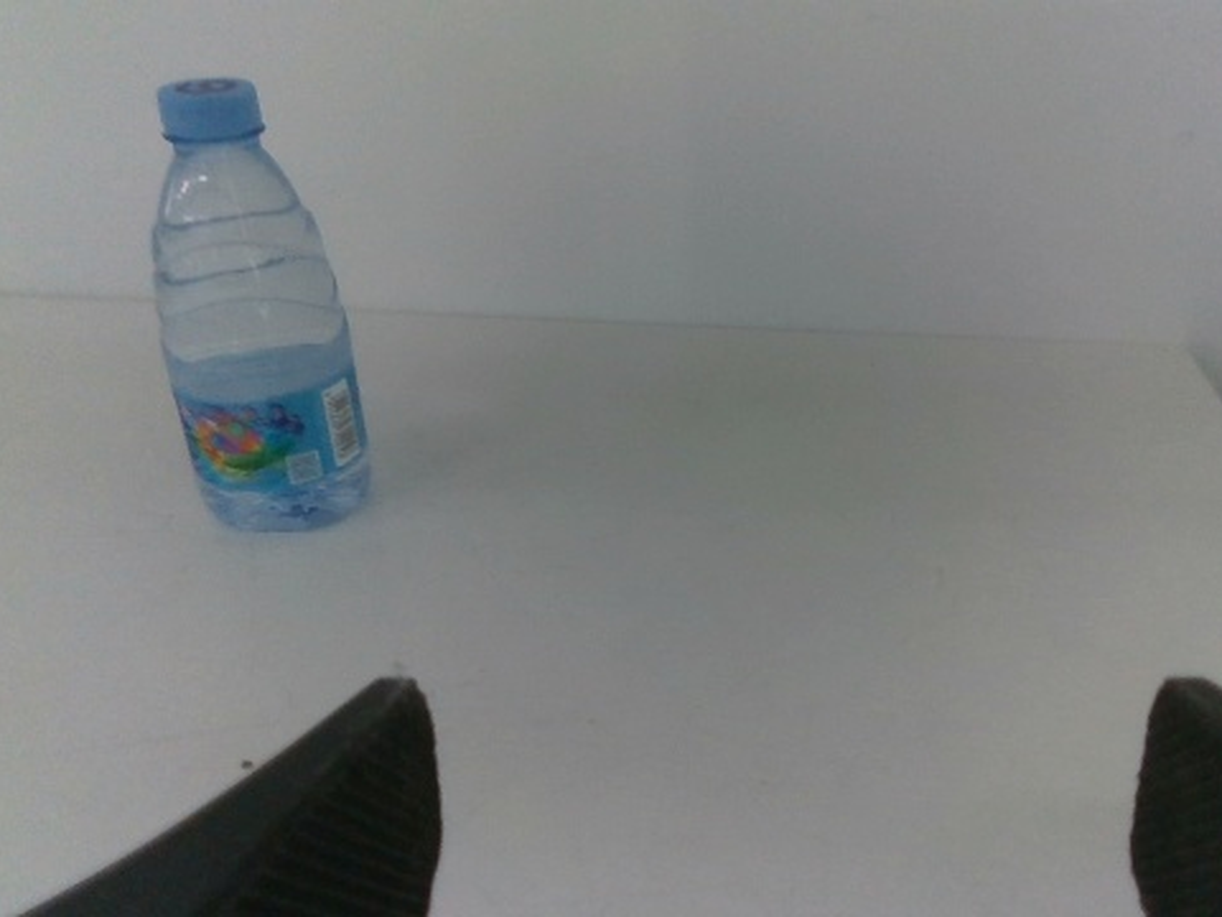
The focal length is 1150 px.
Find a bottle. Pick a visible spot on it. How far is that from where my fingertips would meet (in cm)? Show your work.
Where the fingertips would meet: at (782, 774), depth ~ 11.9 cm
Bottle: at (250, 309), depth ~ 40.4 cm
Ahead = object depth - fingertip depth = 40.4 - 11.9 = 28.5 cm
Right of the fingertips ~ -16.9 cm
Down from the fingertips ~ -8.6 cm
Distance = sqrt(ahead**2 + right**2 + down**2) = sqrt(28.5**2 + (-16.9)**2 + (-8.6)**2) = 34.2 cm
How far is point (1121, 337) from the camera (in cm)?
62.6
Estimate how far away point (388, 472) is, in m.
0.493
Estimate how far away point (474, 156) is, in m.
0.594
